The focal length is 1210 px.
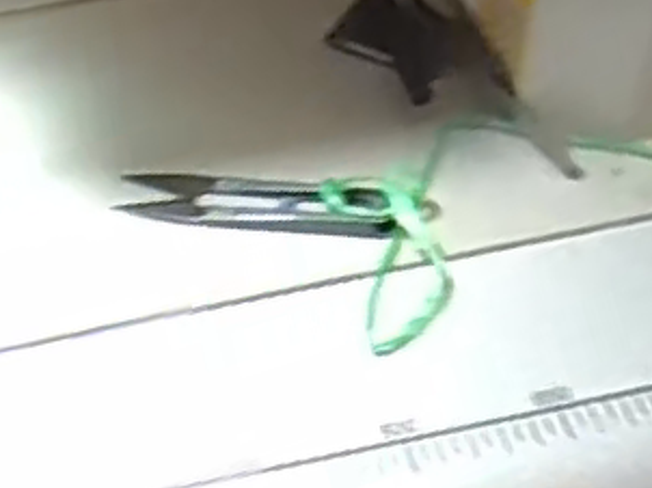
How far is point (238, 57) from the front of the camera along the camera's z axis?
483 mm

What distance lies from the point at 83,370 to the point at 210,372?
0.043 meters

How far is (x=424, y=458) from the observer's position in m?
0.367

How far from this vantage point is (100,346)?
1.321ft

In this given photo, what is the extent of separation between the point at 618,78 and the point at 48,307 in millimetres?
215

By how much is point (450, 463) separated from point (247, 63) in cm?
19.2

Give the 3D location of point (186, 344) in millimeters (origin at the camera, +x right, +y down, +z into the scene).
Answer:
(-47, 34, 403)

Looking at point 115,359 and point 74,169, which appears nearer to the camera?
point 115,359

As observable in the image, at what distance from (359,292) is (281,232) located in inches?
1.48

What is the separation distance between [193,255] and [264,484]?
9.2 cm

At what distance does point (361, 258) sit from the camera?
41.7 centimetres

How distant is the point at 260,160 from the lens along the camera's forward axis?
0.446 metres

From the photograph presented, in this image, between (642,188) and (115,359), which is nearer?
(115,359)

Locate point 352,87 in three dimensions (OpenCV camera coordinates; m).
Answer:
(0.010, -0.060, 0.470)

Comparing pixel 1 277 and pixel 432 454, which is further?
pixel 1 277

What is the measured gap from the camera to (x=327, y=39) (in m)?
0.486

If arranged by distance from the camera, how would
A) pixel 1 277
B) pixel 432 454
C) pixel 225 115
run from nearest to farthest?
pixel 432 454
pixel 1 277
pixel 225 115

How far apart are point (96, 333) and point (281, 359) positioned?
6.5cm

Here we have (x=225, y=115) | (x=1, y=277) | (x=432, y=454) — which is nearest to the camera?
(x=432, y=454)

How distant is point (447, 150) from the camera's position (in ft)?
1.470

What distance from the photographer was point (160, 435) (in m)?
0.379

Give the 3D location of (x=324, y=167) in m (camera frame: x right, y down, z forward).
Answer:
(-0.001, -0.028, 0.440)

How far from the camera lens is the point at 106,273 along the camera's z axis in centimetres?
42.0
